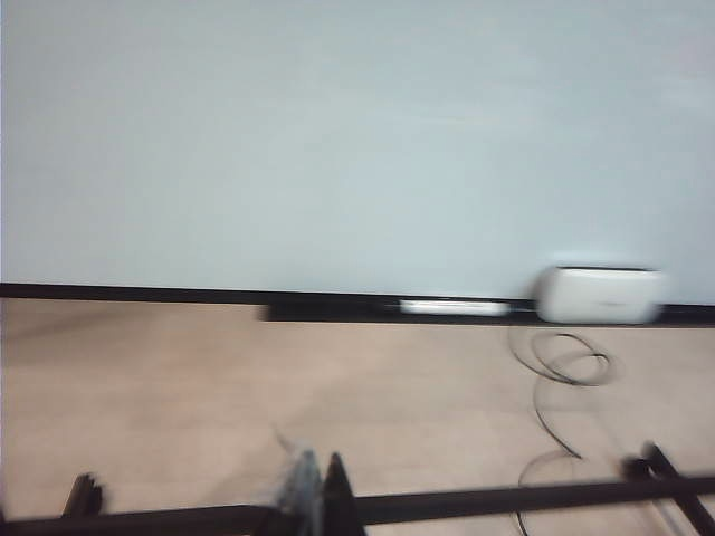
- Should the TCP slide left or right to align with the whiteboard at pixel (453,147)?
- Right
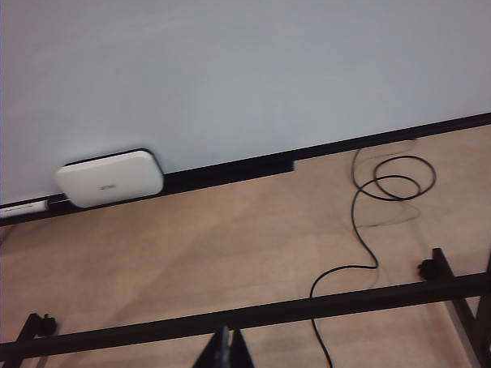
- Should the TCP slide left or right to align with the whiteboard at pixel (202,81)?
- Left
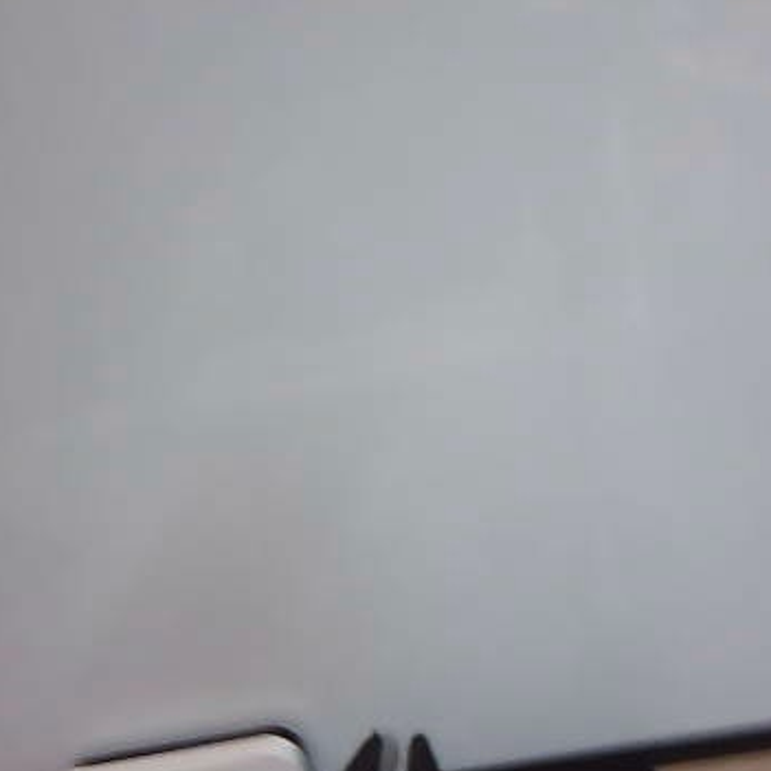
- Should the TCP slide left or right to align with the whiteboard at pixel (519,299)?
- Right
